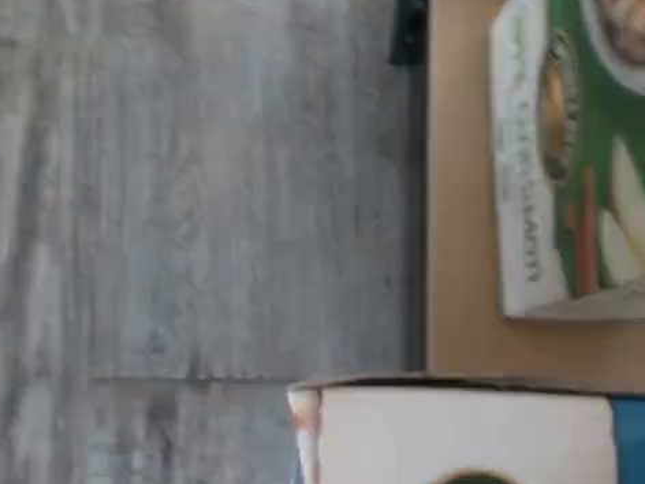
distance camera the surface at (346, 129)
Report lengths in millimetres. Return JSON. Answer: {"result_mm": 445}
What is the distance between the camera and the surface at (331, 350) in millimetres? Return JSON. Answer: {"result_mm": 423}
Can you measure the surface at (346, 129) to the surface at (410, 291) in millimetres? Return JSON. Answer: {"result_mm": 94}
